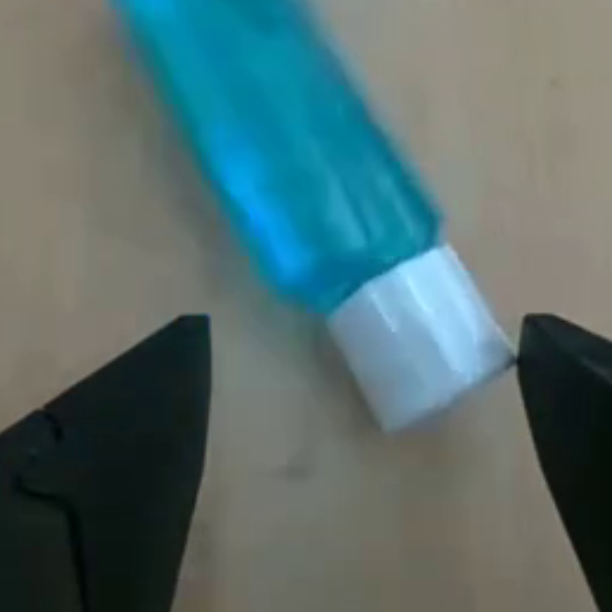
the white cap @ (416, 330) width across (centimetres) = 2.1
